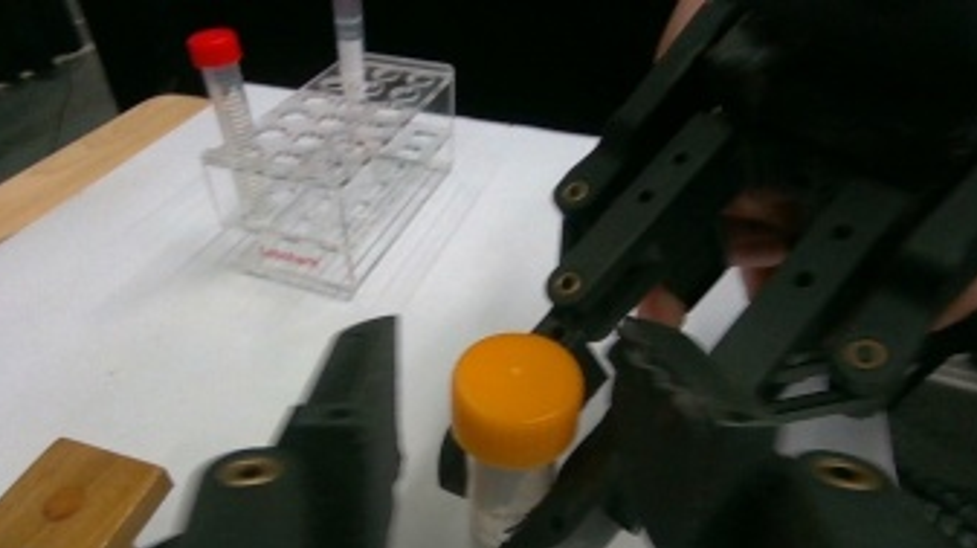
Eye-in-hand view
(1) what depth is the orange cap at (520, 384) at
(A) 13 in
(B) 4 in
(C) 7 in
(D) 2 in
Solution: (B)
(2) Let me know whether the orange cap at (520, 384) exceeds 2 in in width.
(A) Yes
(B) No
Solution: (B)
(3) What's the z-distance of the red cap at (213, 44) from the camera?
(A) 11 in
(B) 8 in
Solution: (A)
